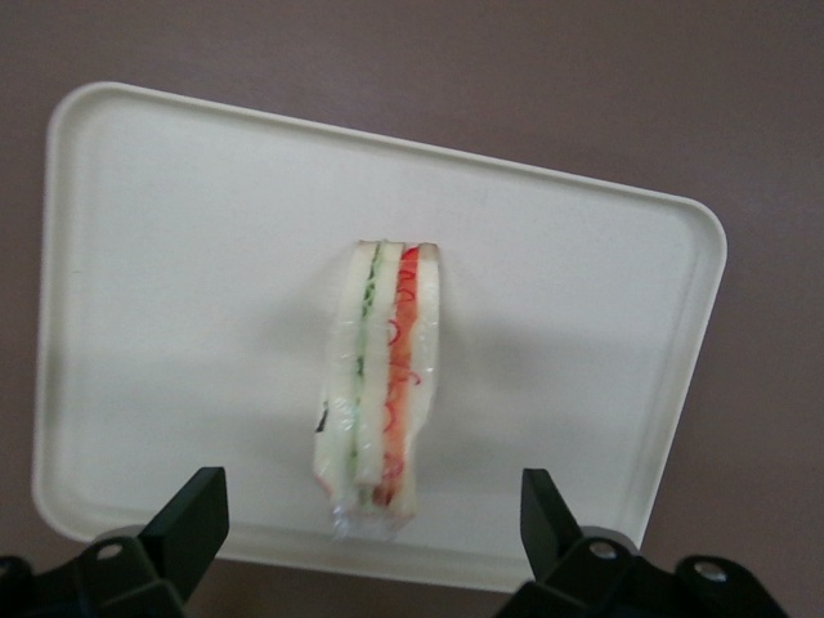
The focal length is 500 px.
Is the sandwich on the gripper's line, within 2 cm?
yes
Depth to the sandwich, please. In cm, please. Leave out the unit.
22.9
